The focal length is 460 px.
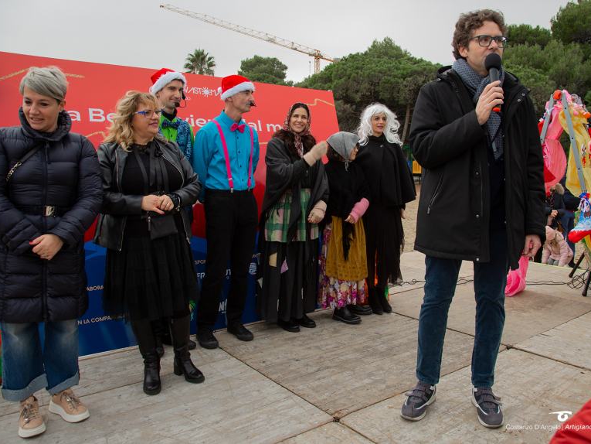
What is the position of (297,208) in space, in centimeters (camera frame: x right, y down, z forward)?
(2, -11, 384)

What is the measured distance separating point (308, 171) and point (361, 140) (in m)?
0.78

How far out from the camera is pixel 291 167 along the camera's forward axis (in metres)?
3.67

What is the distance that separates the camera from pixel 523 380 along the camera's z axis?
2920 millimetres

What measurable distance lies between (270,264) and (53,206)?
73.6 inches

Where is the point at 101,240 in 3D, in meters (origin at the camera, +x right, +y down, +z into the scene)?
(-1.20, 0.12, 2.86)

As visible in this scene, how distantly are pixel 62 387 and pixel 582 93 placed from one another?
27.9 metres

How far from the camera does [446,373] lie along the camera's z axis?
305 cm

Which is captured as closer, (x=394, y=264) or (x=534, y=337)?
(x=534, y=337)

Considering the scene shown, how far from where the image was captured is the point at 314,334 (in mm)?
3899

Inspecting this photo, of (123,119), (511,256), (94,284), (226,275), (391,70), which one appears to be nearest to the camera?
(511,256)

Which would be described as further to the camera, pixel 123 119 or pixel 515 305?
pixel 515 305

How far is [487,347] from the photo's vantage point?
246 cm

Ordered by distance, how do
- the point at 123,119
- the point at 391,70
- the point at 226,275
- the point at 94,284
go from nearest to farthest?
the point at 123,119 < the point at 94,284 < the point at 226,275 < the point at 391,70

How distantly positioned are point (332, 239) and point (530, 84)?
833 inches

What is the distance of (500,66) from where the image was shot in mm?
2252

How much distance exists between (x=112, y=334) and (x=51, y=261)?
1.26m

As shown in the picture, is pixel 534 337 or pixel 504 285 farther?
pixel 534 337

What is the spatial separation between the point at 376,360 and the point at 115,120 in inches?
94.2

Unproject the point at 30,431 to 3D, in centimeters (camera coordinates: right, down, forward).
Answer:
(-135, 106, 235)

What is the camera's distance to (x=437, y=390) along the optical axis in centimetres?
280

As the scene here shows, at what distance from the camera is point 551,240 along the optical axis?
6.71 metres

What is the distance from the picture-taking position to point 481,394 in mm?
2477
